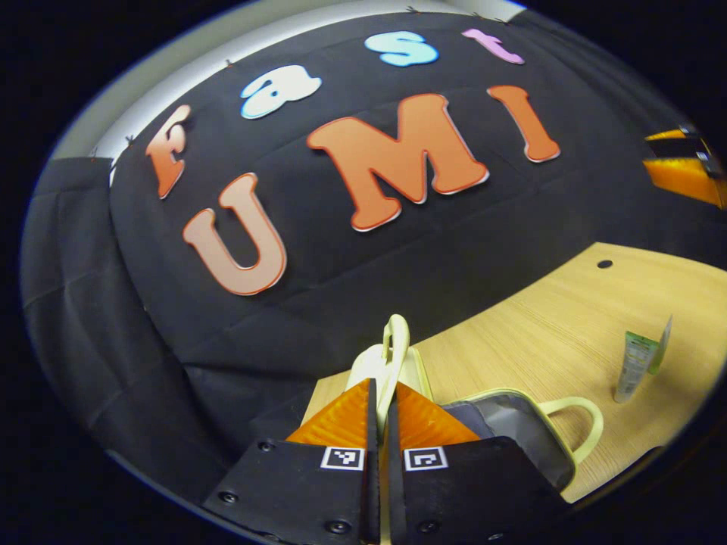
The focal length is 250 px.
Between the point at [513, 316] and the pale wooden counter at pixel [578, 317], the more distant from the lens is the point at [513, 316].
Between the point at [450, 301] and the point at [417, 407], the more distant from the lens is the point at [450, 301].
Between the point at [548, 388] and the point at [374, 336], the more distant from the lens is the point at [374, 336].
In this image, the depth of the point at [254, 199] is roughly 58.0 centimetres.
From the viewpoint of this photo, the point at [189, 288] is 65.9 centimetres away.
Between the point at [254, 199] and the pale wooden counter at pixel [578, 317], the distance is 87.8 centimetres.
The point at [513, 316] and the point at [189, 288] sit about 100.1 centimetres from each other.
